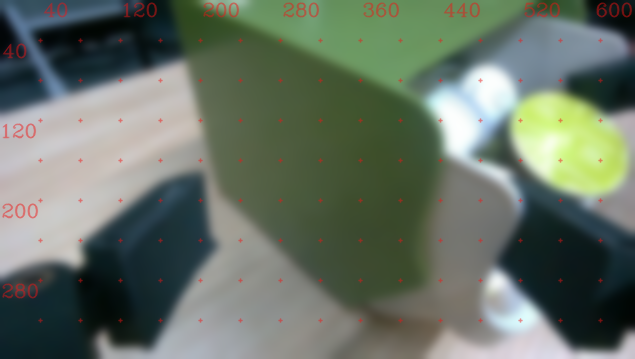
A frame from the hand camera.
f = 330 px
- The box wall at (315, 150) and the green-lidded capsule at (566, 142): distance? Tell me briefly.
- Around 4.4 inches.
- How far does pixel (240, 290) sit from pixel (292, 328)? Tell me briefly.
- Around 1.4 inches.
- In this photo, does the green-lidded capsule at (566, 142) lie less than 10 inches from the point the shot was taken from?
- yes
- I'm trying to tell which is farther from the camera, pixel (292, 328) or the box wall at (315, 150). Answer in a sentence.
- Pixel (292, 328) is the more distant one.
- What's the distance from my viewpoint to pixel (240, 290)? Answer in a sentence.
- It's roughly 7.0 inches from the lens.
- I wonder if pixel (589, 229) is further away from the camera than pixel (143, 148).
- no
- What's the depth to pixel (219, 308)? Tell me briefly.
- Close to 6.7 inches.
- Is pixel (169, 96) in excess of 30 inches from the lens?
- no
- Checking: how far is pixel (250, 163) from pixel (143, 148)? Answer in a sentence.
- I'd say 5.6 inches.
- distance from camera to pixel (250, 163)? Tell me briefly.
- Maybe 6.5 inches.
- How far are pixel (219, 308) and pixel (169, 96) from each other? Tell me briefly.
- Estimated: 8.9 inches.
